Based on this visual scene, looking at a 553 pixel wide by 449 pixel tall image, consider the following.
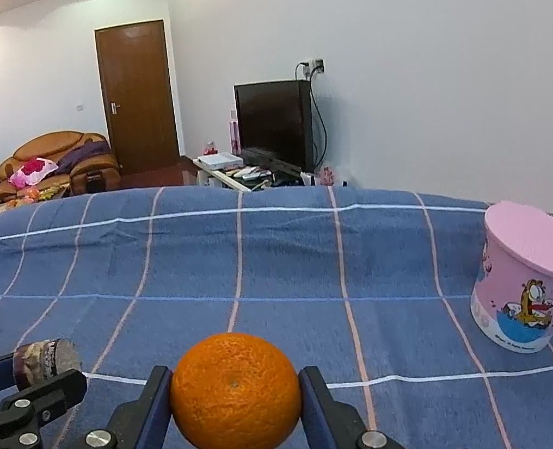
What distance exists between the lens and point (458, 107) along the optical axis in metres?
0.909

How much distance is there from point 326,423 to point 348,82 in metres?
1.482

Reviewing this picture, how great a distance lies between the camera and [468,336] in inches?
8.51

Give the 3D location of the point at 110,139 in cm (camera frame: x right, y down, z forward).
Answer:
(-203.6, -115.3, 377.8)

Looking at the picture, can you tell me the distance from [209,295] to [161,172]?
409.1 centimetres

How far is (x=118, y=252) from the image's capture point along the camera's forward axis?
305 millimetres

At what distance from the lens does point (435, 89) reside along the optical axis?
0.970m

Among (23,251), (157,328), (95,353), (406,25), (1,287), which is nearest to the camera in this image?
(95,353)

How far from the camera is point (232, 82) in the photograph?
8.039 ft

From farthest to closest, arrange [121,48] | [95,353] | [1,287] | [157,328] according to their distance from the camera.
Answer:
[121,48]
[1,287]
[157,328]
[95,353]

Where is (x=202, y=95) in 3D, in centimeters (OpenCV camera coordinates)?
(-69.6, -132.7, 316.2)

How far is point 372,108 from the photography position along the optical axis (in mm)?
1271

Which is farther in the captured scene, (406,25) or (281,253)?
(406,25)

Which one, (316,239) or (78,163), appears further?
(78,163)

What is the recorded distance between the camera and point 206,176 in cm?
234.9

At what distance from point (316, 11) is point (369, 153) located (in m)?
0.756

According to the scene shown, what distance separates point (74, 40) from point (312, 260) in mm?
4443

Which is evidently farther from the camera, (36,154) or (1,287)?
(36,154)

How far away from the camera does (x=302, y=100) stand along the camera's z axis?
1.445m

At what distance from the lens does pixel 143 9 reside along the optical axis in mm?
3441

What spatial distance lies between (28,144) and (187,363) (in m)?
4.164

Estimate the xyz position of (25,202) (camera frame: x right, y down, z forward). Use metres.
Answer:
(-1.509, -0.211, 1.629)

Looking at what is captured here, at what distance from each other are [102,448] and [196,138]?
385.3cm
